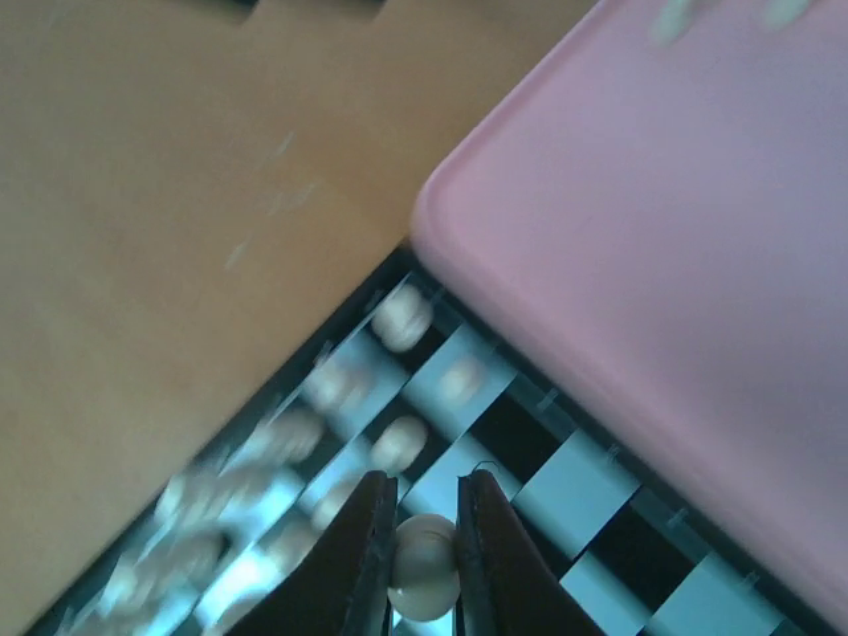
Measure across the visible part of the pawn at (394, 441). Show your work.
Physical span ≈ 1.7 cm
Endpoints: (383, 432), (415, 458)
Span in the image = √((415 - 383)² + (458 - 432)²) = 41 px
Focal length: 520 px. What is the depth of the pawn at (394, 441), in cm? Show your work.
Depth = focal length · physical span / span in the image = 520 · 1.7 / 41 = 21.6 cm
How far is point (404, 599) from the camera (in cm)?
8.2
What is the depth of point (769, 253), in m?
0.228
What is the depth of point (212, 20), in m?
0.297
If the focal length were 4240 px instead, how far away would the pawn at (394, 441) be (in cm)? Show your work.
Depth = focal length · physical span / span in the image = 4240 · 1.7 / 41 = 175.8 cm
